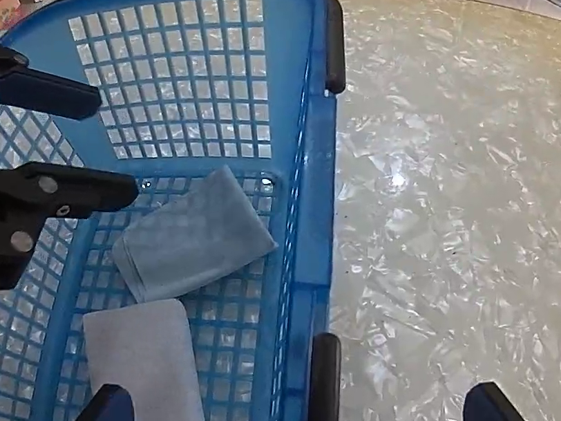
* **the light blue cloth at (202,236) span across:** 86 mm
